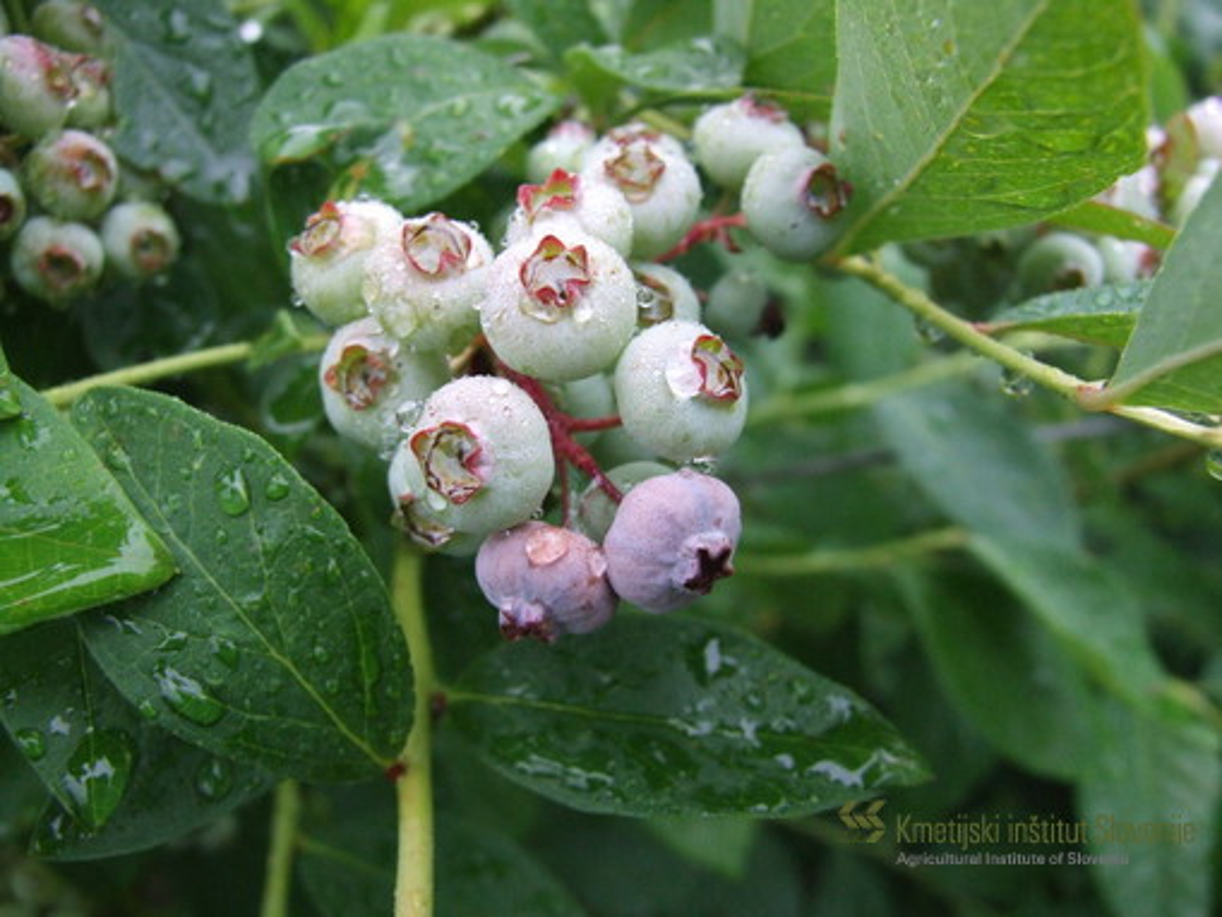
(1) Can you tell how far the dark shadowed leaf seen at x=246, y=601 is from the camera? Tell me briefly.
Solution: Around 14.5 centimeters.
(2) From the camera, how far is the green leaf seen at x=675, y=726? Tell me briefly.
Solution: 16.4 centimeters.
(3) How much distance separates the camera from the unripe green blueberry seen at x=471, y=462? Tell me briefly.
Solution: 13.5 centimeters from the camera.
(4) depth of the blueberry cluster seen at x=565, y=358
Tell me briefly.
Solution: Roughly 13.9 centimeters from the viewpoint.
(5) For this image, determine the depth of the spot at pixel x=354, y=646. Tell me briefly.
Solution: Roughly 15.3 centimeters from the viewpoint.
